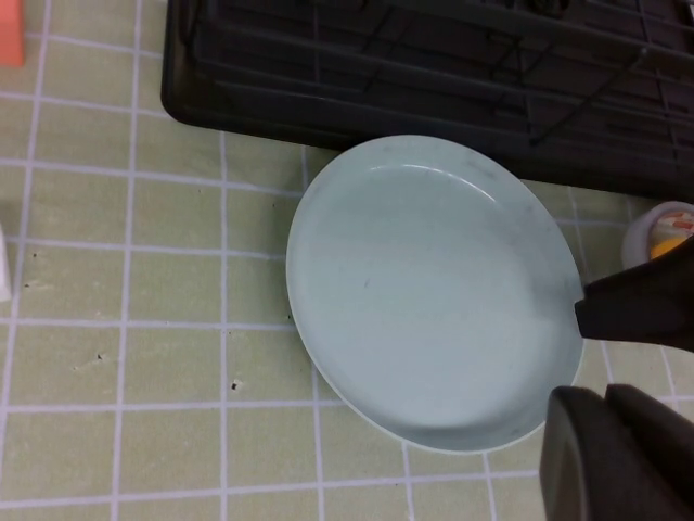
Query: farther from camera: the spot at pixel (677, 449) or the spot at pixel (205, 290)? Answer in JSON.
Result: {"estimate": "spot at pixel (205, 290)"}
Query: If you measured straight from the plate at (428, 287) to the spot at pixel (184, 317) with a ruler, what would you get, in meters? A rough figure will do. Answer in JSON.
Result: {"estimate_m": 0.15}
Query: camera to the plate at (428, 287) distance pls
(Unit: meters) A rough figure will do. Answer in JSON.
Result: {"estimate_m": 0.42}
Query: Which one is deeper in the image, the spot at pixel (123, 103) or the spot at pixel (500, 96)? Answer in JSON.
Result: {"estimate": "spot at pixel (500, 96)"}
Query: From the spot at pixel (677, 449), how far is the spot at pixel (406, 73), in meters? A rough figure will do. Answer in JSON.
Result: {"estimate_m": 0.39}
Query: ok so the spot at pixel (184, 317) and the spot at pixel (406, 73), which one is further away from the camera in this shot
Answer in JSON.
Result: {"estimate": "spot at pixel (406, 73)"}
